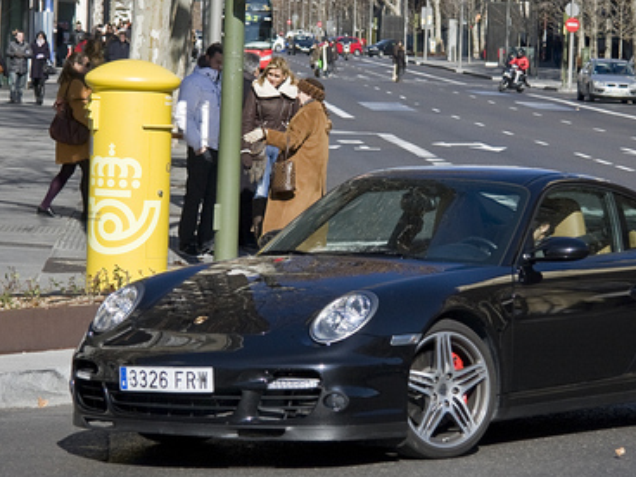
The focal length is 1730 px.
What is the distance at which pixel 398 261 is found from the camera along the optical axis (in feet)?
24.8

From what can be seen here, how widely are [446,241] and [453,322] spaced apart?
63 cm

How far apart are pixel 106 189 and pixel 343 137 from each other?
24.6 metres

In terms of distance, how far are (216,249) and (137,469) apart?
12.3ft

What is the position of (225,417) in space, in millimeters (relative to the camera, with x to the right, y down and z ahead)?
(-364, 705, 6832)

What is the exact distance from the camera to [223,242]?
418 inches

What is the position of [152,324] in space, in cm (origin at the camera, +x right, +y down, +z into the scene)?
(-68, 35, 713)

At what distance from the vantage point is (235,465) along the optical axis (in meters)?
7.11

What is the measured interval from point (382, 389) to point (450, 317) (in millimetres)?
529

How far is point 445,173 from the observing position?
8152 millimetres

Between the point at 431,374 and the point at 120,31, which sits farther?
the point at 120,31

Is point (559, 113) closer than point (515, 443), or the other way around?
point (515, 443)

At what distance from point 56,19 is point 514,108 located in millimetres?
25421

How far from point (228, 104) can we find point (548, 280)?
131 inches

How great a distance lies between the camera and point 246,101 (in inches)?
579

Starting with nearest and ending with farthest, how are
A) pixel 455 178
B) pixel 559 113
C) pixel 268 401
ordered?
pixel 268 401, pixel 455 178, pixel 559 113

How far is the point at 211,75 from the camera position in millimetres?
14710

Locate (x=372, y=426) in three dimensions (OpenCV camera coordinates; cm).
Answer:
(22, 74, 686)

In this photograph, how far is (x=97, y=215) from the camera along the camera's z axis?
11145 millimetres

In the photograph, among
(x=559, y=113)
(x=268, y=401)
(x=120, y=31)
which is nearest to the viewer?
(x=268, y=401)

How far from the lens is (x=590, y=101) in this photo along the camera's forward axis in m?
61.6

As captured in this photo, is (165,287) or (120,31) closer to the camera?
(165,287)

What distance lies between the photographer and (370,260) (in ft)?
25.1
